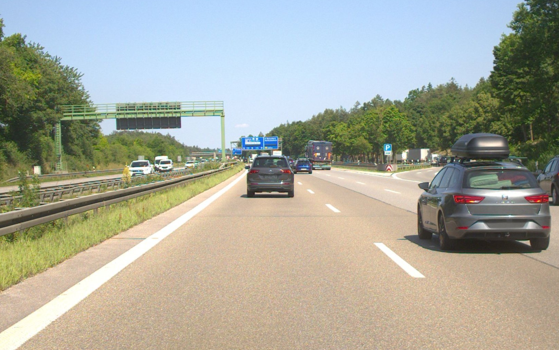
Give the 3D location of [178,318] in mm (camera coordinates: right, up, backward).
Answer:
(-925, -1310, -10788)

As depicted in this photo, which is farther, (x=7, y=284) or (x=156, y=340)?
(x=7, y=284)

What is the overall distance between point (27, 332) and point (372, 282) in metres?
5.18

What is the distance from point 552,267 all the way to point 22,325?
319 inches

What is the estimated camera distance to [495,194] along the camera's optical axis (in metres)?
16.9

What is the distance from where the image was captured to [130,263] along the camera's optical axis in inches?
641

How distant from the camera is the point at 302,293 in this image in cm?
1295

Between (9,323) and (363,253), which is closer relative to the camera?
(9,323)

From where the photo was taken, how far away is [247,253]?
59.1 ft

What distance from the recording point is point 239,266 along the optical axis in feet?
52.2

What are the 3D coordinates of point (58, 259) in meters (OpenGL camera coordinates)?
(-2.97, -1.13, -15.81)

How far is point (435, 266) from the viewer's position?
16266mm

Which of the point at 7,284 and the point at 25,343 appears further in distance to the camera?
the point at 7,284

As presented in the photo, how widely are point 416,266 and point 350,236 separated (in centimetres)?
577

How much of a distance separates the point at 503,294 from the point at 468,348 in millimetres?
3691

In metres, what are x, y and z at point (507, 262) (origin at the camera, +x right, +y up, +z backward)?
(3.22, -1.23, -16.62)

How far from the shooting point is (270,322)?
10.6 m

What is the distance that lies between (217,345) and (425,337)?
1808 millimetres

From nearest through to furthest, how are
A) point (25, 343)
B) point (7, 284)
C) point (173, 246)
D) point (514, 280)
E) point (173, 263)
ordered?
point (25, 343), point (7, 284), point (514, 280), point (173, 263), point (173, 246)

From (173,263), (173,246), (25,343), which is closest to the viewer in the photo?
(25,343)

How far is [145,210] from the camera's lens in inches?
1069

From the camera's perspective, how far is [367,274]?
585 inches

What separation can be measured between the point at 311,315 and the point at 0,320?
288cm
